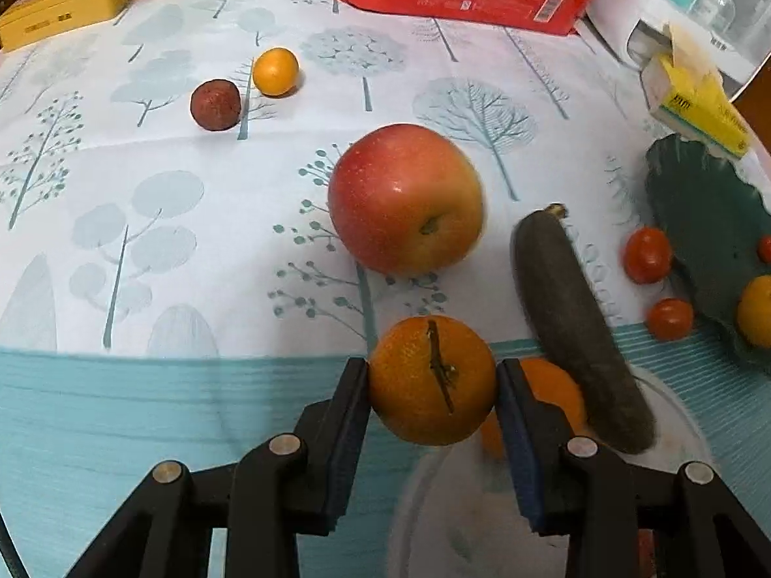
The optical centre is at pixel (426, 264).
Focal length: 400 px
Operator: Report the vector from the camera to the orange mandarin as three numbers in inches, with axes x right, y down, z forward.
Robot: (0.1, 1.1, 3.9)
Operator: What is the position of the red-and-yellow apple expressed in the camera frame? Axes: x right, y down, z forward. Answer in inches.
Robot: (-0.3, -1.1, 6.0)
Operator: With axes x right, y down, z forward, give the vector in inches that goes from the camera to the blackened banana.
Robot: (2.8, 1.1, 6.8)
